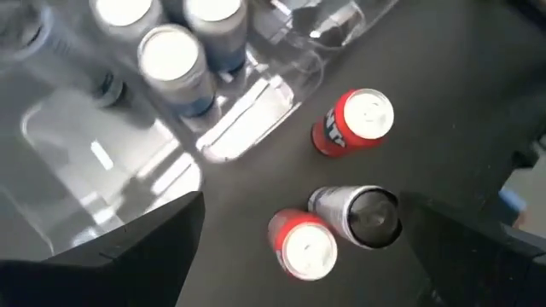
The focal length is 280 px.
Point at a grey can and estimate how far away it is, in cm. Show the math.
Position in the image: (355, 208)
Endpoints: (354, 187), (354, 243)
Size in the image = 243 − 187 = 56 px
Actual size ≈ 5.1 cm
Depth = focal length × actual size / size in the image = 280 × 5.1 / 56 = 25.5 cm
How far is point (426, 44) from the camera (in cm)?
44.8
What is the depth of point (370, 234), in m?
0.245
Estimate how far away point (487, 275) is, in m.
0.068
